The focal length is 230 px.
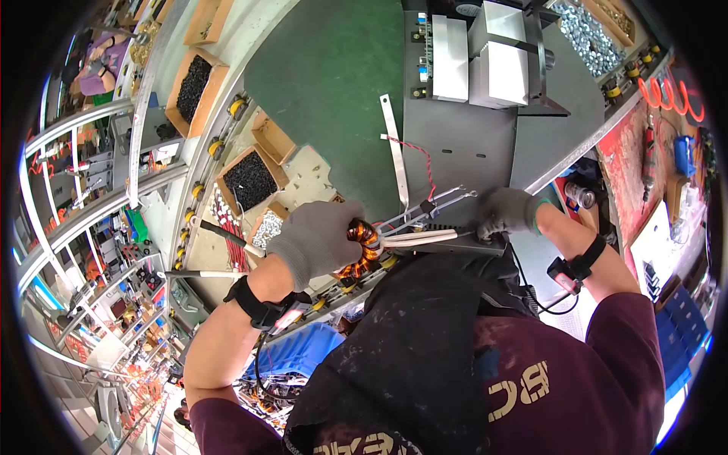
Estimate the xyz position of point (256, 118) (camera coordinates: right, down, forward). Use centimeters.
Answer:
(-29.1, -29.2, 49.4)

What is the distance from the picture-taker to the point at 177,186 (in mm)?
613

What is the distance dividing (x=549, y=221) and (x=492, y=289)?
0.427ft

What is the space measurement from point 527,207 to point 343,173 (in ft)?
1.111

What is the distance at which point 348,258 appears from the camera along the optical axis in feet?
0.862

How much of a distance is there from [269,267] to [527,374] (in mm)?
250

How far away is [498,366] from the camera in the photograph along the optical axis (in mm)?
136

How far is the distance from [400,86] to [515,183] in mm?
271

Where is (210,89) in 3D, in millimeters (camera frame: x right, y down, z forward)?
(-393, -351, 388)

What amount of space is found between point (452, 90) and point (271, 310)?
13.81 inches

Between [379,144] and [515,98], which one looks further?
[379,144]

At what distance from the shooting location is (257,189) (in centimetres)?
60.9

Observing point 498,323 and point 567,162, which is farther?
point 567,162

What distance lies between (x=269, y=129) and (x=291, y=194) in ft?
0.615

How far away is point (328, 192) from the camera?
1.871 feet

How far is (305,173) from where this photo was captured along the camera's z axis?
1.866 feet

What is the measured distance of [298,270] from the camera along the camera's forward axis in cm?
22.1

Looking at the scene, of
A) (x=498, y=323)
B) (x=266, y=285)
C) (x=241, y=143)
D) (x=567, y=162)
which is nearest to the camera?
(x=498, y=323)

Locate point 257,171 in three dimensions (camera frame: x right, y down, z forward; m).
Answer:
(-0.314, -0.169, 0.580)

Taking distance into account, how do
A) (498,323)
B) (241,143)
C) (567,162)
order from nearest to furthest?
(498,323) → (567,162) → (241,143)

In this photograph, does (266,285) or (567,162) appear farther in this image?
(567,162)

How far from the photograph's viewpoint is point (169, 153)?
49.5 centimetres

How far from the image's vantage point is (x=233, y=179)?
23.71 inches
